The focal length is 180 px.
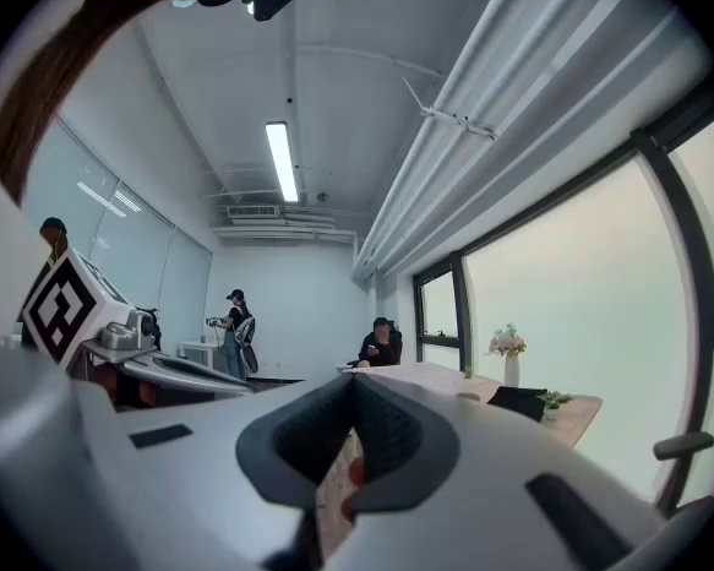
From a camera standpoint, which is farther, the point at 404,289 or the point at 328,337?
the point at 328,337

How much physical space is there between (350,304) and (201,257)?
2.995m

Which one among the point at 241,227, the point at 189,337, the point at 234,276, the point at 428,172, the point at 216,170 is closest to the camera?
the point at 428,172

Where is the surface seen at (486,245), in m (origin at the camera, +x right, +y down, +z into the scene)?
(1.117, -0.342, 1.391)

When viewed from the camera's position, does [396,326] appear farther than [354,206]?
No

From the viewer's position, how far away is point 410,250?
2.216m

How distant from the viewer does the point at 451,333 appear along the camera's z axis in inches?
74.74

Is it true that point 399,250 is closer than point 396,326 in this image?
Yes

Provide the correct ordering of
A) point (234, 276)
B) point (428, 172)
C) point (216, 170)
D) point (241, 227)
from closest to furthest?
point (428, 172), point (216, 170), point (241, 227), point (234, 276)

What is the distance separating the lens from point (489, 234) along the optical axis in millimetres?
1306

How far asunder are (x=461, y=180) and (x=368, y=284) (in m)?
2.751

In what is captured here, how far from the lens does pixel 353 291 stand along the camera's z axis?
362.3 centimetres

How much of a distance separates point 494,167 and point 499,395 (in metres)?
1.290

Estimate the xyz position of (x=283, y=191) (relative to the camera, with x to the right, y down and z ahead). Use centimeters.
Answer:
(-101.0, -129.1, 229.4)

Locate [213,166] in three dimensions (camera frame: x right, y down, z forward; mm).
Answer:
(-2253, -1880, 2180)

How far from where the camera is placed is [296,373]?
10.355 ft

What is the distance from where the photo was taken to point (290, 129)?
1.782 metres

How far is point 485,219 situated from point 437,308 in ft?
4.246

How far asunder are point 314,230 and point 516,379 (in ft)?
11.187

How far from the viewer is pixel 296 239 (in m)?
3.702

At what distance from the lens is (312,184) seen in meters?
2.809

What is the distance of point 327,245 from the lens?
12.323 feet

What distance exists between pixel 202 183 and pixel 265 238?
5.294 ft
